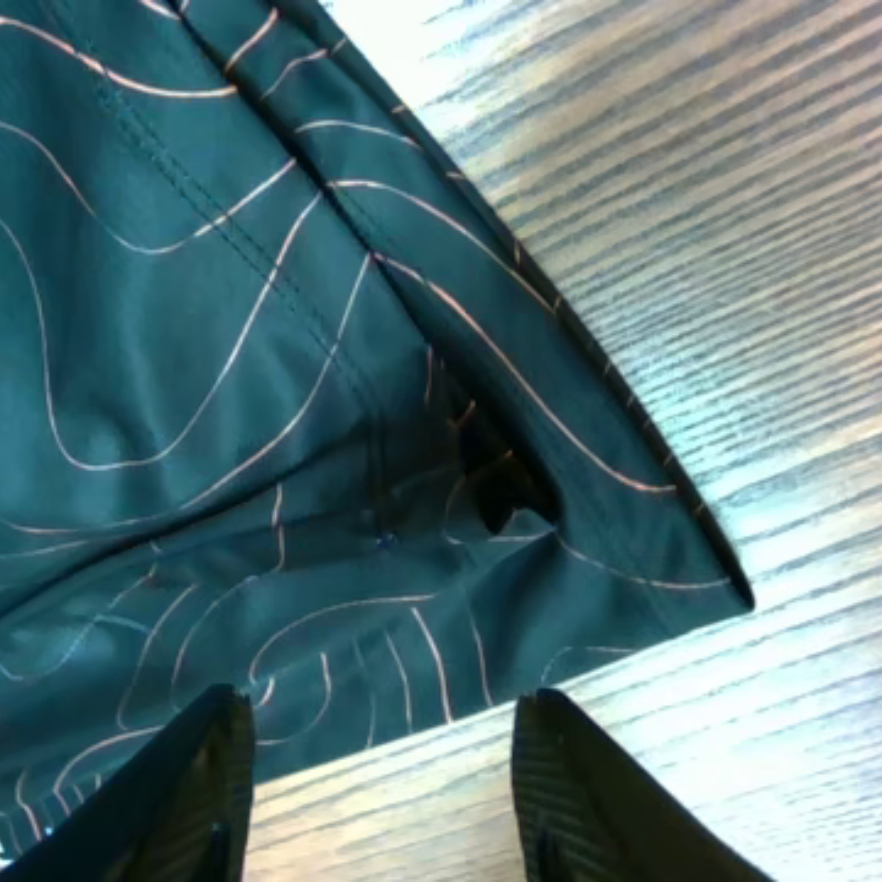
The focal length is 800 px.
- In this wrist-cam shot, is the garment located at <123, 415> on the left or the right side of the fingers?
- left
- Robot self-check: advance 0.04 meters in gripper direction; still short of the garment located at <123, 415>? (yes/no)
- yes
